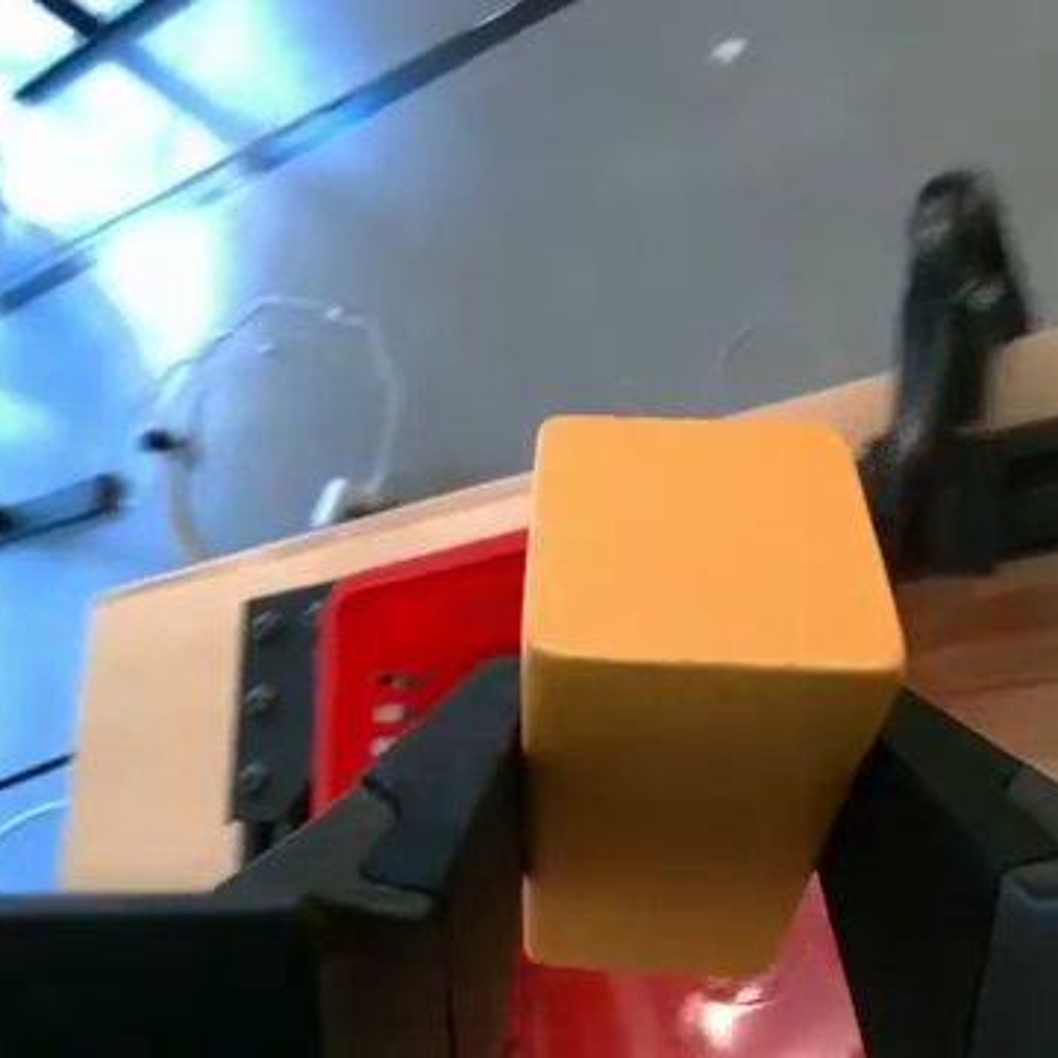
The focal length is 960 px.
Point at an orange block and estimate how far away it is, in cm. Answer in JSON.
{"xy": [715, 650], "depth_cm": 7.4}
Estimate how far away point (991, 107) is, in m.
1.140
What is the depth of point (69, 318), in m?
2.174
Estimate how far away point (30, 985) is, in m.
0.036
